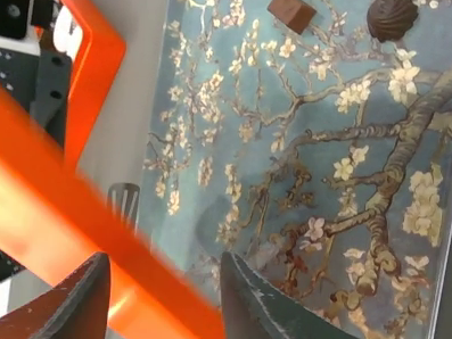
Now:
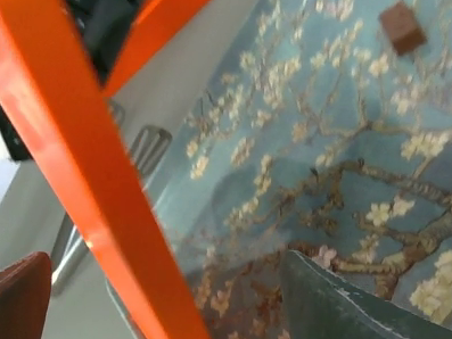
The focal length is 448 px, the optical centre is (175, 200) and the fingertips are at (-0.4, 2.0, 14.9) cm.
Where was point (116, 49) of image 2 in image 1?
[61, 132]
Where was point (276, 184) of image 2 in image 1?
[246, 185]
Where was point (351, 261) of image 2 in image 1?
[339, 220]
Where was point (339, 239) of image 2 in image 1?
[321, 206]
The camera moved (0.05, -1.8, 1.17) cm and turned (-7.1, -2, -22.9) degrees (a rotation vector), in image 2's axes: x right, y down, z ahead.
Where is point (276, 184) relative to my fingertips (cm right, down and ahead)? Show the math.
Same point in image 1: (246, 185)
Lens distortion: small
Corrected for the turn = (246, 185) rotated by (7.1, 2, 22.9) degrees = (274, 163)
Parallax in y = 163 − 184 = -21 px
Pixels from centre = 163 − 200 = -37 px
Depth = (focal length × move down − pixels from centre × move ahead) ÷ parallax = (448 × (-1.8) − (-37) × 1.17) ÷ (-21) = (-806.4 − (-43.29)) ÷ (-21) = -763.11 ÷ (-21) = 36.3 cm
Right of the camera = (x − centre x) × depth ÷ focal length = (276 − 175) × 36.3 ÷ 448 = 8.2 cm
Down from the camera = (y − centre y) × depth ÷ focal length = (184 − 200) × 36.3 ÷ 448 = -1.3 cm
From the fingertips = (right, down, depth) − fingertips = (8.2, -1.3, 36.3) − (-0.4, 2.0, 14.9) = (8.6, -3.3, 21.4) cm
Would closing now pinch that exact spot? no
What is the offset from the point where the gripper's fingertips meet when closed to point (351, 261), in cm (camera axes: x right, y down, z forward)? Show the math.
Same point in image 1: (339, 220)
Lens distortion: small
Corrected for the turn = (339, 220) rotated by (7.1, 2, 22.9) degrees = (345, 232)
Parallax in y = 232 − 261 = -29 px
Pixels from centre = 232 − 200 = 32 px
Depth = (focal length × move down − pixels from centre × move ahead) ÷ parallax = (448 × (-1.8) − 32 × 1.17) ÷ (-29) = (-806.4 − 37.44) ÷ (-29) = -843.84 ÷ (-29) = 29.1 cm
Right of the camera = (x − centre x) × depth ÷ focal length = (351 − 175) × 29.1 ÷ 448 = 11.4 cm
Down from the camera = (y − centre y) × depth ÷ focal length = (261 − 200) × 29.1 ÷ 448 = 4.0 cm
From the fingertips = (right, down, depth) − fingertips = (11.4, 4.0, 29.1) − (-0.4, 2.0, 14.9) = (11.8, 2.0, 14.2) cm
Would closing now pinch that exact spot? no
